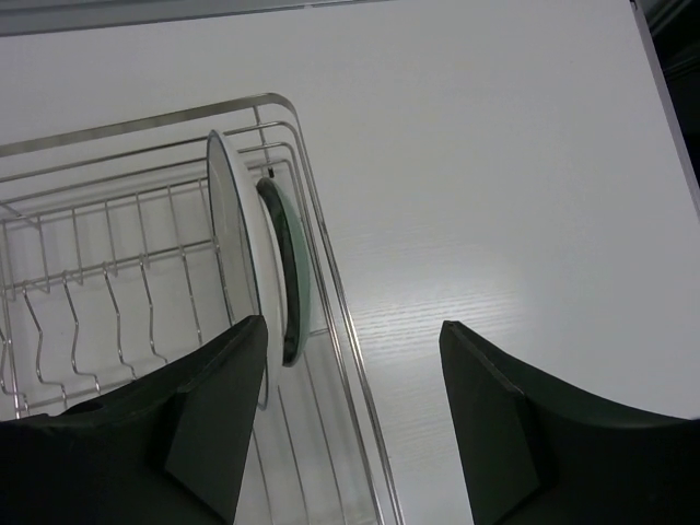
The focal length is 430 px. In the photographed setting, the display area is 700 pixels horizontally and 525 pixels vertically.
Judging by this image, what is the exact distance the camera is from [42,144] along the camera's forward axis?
0.335 m

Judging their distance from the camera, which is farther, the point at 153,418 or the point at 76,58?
the point at 76,58

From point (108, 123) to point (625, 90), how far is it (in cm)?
57.1

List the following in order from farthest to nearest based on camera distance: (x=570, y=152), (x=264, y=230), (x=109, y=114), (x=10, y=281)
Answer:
1. (x=570, y=152)
2. (x=109, y=114)
3. (x=10, y=281)
4. (x=264, y=230)

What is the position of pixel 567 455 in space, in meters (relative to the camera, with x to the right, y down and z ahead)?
(0.030, 0.027, 0.062)

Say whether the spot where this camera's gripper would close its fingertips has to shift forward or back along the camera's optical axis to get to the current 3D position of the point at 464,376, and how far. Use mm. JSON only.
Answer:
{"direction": "back", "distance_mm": 31}

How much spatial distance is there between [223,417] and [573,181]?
468 mm

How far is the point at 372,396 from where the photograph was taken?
0.407 m

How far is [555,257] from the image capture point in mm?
447

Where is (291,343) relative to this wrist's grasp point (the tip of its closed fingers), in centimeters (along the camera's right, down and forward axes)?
(-4.2, 2.9, 14.0)

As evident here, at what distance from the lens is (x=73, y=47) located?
17.75 inches

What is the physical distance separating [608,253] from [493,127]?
182 millimetres

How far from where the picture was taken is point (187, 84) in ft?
1.483

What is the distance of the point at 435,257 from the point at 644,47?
0.370m

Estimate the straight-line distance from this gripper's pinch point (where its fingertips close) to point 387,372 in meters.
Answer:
0.277

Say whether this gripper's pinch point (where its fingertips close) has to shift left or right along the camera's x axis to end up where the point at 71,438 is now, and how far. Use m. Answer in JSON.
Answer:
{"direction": "left", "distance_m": 0.030}

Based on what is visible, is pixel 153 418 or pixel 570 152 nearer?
pixel 153 418

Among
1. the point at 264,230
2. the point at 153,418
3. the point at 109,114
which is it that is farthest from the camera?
the point at 109,114

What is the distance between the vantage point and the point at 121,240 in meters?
0.417

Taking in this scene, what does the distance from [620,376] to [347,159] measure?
355mm

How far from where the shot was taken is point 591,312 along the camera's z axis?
1.440ft

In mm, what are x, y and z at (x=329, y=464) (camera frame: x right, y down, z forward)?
(-26, 180, 392)

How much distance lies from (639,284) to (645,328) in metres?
0.046

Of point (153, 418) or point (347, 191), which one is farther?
point (347, 191)

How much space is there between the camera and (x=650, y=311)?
1.457 ft

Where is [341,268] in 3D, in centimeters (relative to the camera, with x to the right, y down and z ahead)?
(-1.6, 0.1, 42.9)

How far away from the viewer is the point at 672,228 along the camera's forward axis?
0.464 meters
